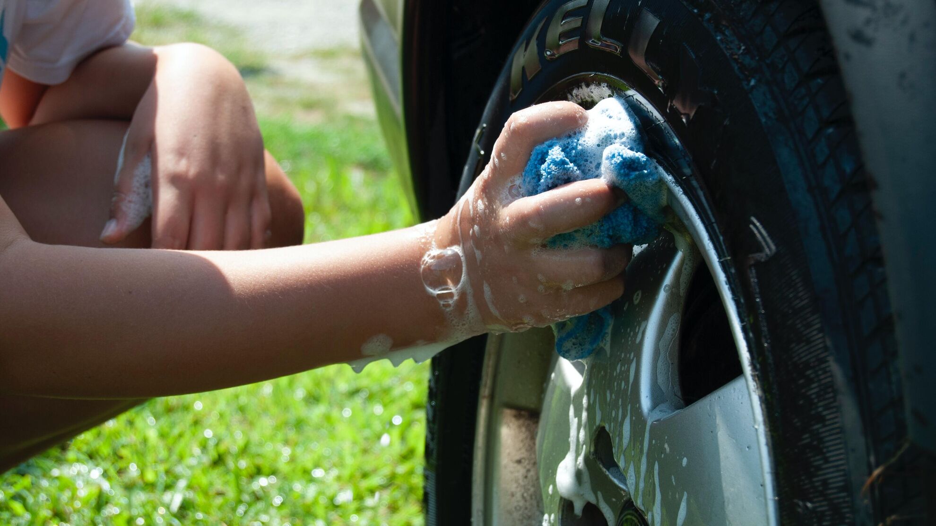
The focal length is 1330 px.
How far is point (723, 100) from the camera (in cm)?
48.2
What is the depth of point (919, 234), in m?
0.424
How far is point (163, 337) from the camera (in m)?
0.570
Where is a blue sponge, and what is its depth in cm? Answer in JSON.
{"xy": [619, 226], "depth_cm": 54.0}
